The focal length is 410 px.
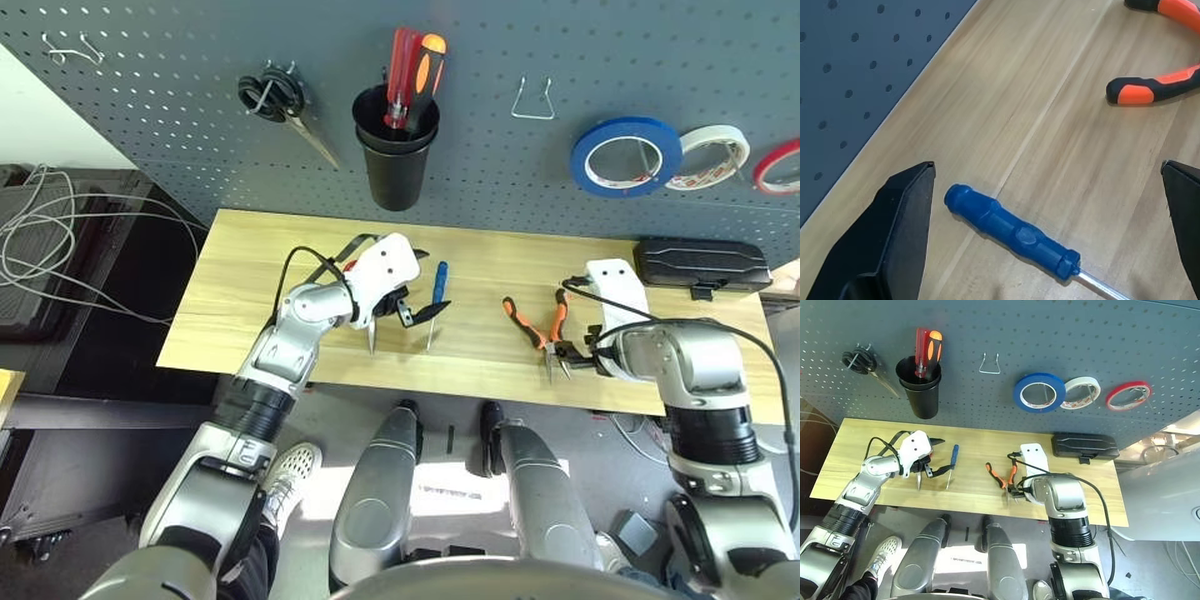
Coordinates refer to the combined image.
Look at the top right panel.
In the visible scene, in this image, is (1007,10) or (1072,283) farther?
(1007,10)

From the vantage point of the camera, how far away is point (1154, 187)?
0.785 ft

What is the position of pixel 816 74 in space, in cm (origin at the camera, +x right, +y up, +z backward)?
(-8.6, 3.6, -20.3)

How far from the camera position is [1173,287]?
8.33 inches

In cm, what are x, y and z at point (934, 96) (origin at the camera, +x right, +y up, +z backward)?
(-4.5, 3.7, -29.2)

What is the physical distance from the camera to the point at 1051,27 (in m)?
0.310

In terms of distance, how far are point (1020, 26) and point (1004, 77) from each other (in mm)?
48

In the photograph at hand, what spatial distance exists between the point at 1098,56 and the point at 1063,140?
73 mm

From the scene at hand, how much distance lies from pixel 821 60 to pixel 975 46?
12.9 centimetres

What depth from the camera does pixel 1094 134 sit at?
26.3 centimetres

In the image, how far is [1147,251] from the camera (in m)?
0.223

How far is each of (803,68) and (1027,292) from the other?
0.525 feet

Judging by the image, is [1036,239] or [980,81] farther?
[980,81]

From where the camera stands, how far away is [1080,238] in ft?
0.765

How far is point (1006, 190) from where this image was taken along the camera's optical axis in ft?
0.840

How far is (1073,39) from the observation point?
30.1 centimetres

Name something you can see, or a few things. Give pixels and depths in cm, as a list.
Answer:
- slim blue-handled screwdriver (1013, 230): 22.4 cm
